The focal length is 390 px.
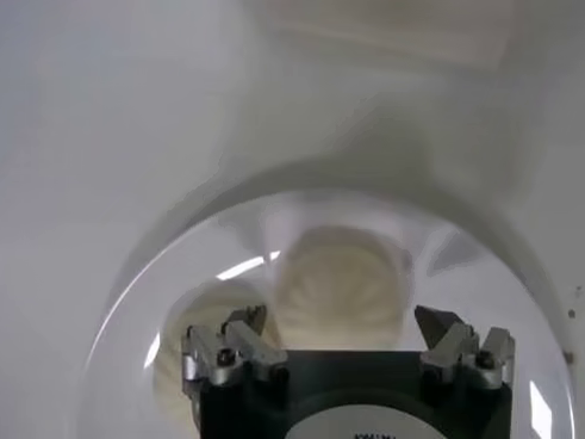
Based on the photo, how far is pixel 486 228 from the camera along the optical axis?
252 millimetres

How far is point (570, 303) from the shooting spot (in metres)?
0.249

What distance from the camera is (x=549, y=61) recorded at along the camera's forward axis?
24.3 centimetres

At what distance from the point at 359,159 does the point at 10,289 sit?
0.255 meters

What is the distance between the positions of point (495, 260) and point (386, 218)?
2.83 inches

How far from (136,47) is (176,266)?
0.149 m

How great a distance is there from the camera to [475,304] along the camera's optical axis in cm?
24.1

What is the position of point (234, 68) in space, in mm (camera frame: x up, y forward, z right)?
(100, 262, -38)

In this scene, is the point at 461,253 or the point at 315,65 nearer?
the point at 461,253

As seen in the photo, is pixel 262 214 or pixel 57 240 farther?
pixel 57 240

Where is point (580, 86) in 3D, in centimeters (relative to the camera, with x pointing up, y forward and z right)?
(8.8, 24.2, 19.1)

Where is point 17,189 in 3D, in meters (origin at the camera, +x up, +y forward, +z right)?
(0.021, 0.279, -0.186)

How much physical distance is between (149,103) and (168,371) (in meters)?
0.176

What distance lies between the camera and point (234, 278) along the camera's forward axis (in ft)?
0.840

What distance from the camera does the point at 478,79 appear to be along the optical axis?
0.814 ft

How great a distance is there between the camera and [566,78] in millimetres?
243

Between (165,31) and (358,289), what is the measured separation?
0.694 feet

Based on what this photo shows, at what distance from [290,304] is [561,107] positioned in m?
0.222

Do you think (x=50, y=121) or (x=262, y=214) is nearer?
(x=262, y=214)

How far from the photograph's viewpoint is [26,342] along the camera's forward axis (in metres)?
0.283

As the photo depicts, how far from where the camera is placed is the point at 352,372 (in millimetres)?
147
